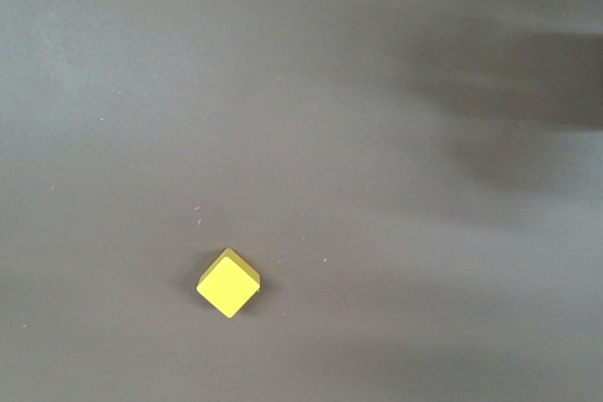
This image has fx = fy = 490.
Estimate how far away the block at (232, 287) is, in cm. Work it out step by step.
Real span: about 5.3 cm
Edges: (210, 266), (247, 300)
Span in pixels = sqrt((247 - 210)^2 + (300 - 266)^2) = 50 px
Depth = focal length * real span / span in pixels = 490 * 5.3 / 50 = 51.9 cm
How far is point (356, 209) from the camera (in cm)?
54.4
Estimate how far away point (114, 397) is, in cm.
59.3
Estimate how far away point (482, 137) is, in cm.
52.7
